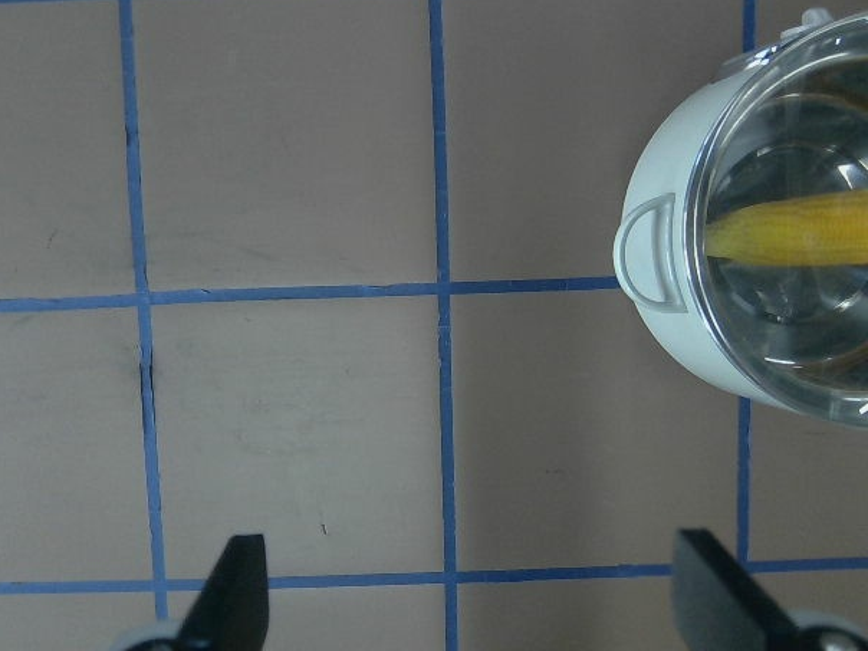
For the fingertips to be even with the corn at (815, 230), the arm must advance 28.4 centimetres.
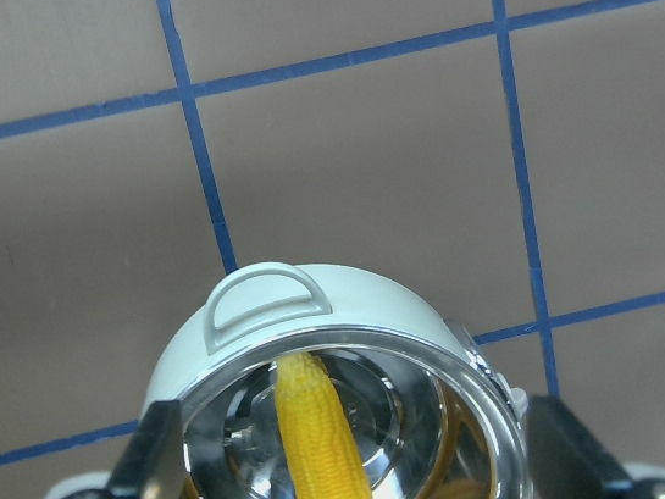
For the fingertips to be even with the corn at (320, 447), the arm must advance 19.1 centimetres.
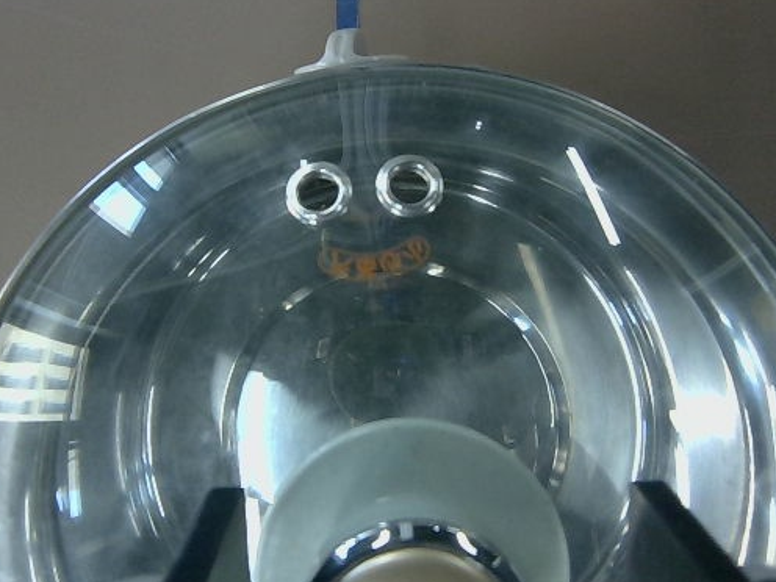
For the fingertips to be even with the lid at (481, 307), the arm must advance 12.5 centimetres.
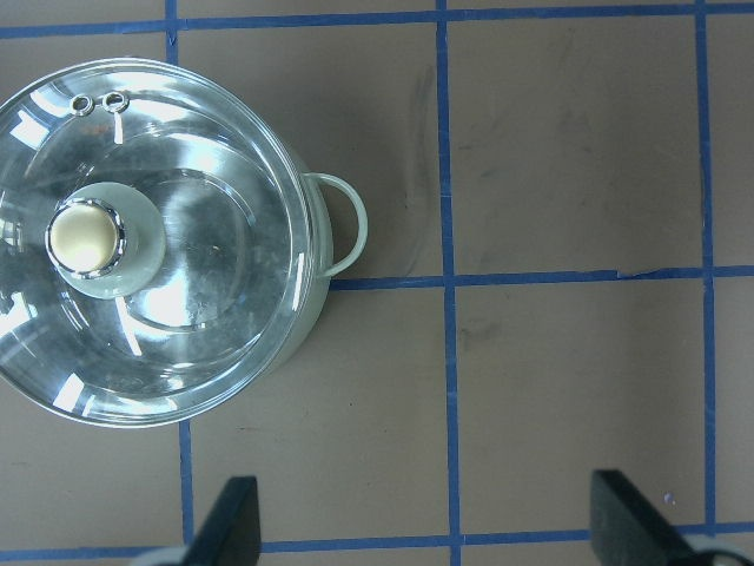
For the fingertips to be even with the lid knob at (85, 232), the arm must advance 14.6 centimetres.
